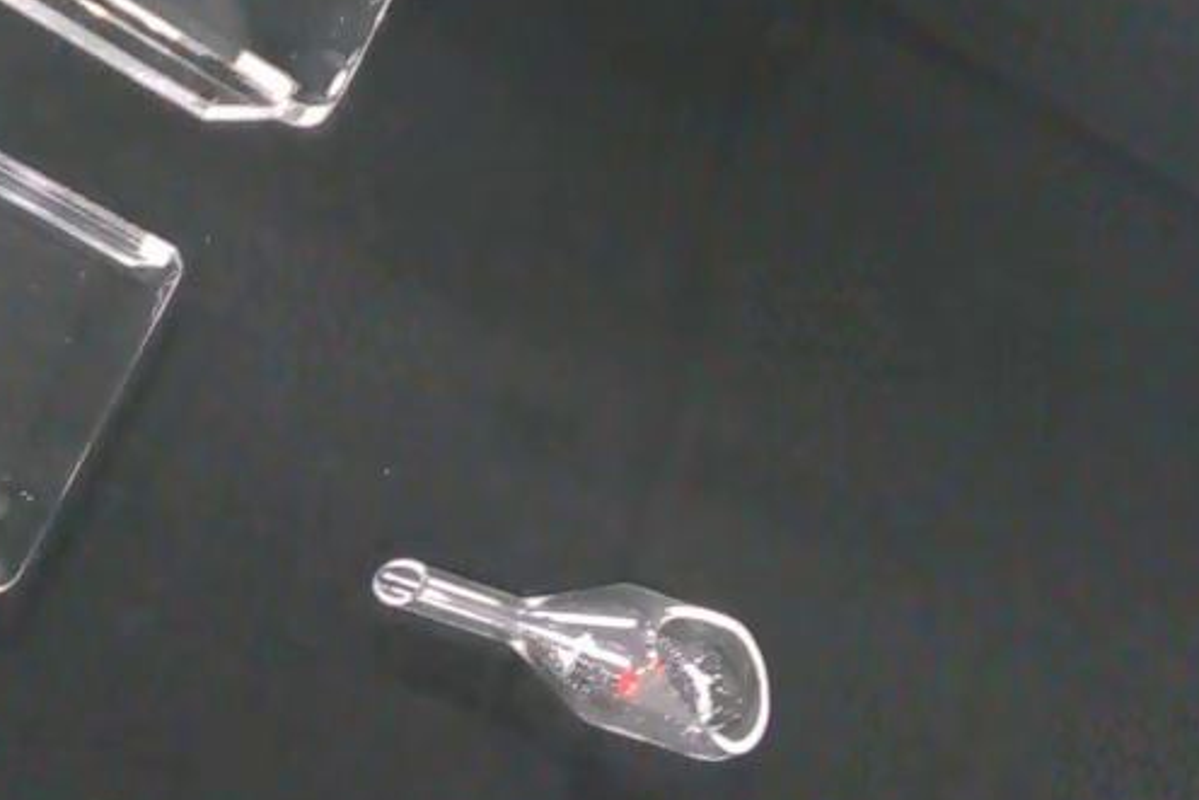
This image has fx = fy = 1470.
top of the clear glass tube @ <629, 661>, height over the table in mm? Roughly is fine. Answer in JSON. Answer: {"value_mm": 20}
